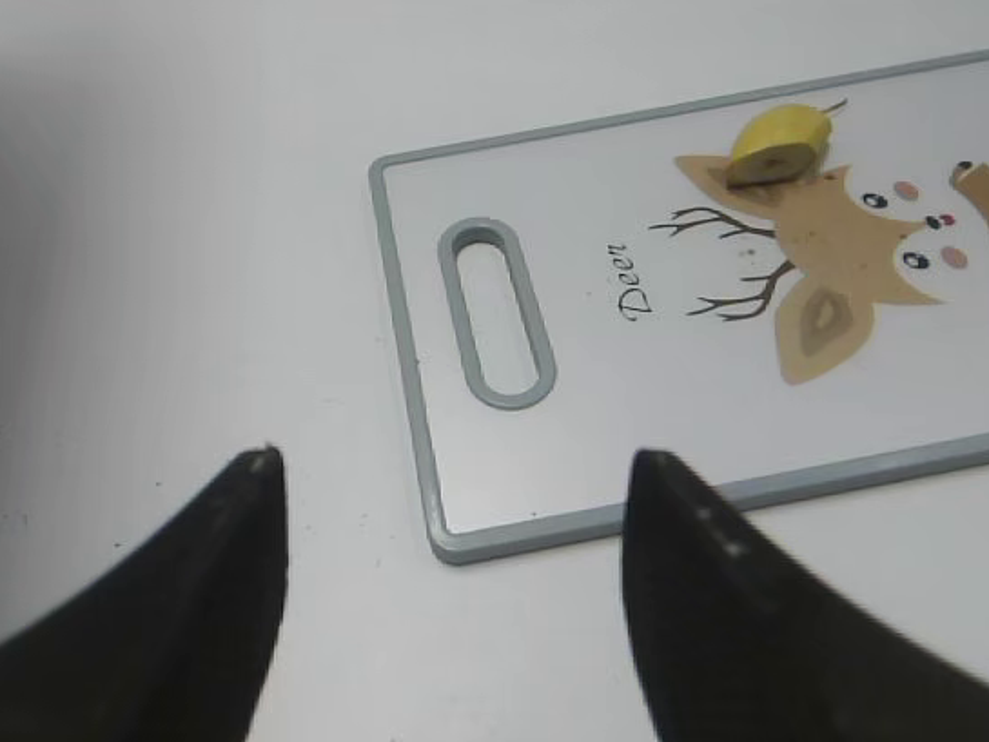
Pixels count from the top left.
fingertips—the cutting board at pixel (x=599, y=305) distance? About 30.2 centimetres
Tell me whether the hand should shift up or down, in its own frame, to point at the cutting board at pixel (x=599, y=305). Down
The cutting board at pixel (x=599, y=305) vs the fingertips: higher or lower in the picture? Higher
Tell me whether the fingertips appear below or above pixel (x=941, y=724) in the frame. Above
